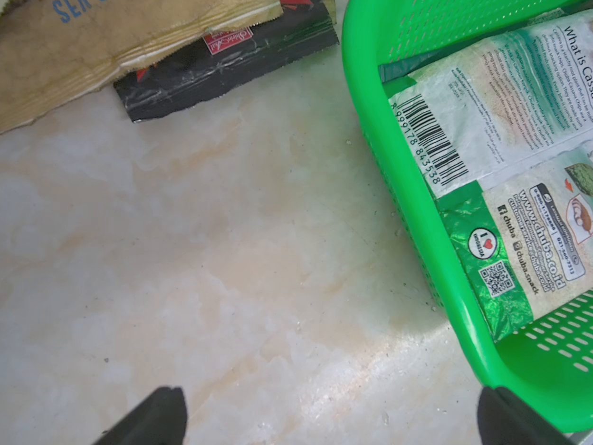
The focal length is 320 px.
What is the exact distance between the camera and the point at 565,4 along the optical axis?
244mm

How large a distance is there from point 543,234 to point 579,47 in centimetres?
14.3

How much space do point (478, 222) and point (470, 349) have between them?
8.2 cm

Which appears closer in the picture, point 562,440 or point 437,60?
point 562,440

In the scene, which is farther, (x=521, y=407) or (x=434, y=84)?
(x=434, y=84)

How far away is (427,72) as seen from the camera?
219 mm

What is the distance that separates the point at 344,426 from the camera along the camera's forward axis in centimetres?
23.7

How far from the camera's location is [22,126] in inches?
8.20

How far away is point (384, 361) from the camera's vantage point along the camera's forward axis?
0.797 feet

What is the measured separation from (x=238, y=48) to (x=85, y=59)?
0.301 ft

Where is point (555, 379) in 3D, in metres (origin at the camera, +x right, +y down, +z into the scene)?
(0.149, 0.084, 0.173)

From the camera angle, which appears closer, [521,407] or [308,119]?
[521,407]

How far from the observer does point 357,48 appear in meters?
0.15

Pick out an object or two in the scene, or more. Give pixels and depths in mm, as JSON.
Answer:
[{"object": "basket", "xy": [352, 36], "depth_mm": 151}]

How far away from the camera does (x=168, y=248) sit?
8.87 inches

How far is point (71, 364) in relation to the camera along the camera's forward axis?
0.21m

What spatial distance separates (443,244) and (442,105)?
0.362 ft

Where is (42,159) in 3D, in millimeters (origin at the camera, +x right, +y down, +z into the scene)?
(-161, -38, 217)
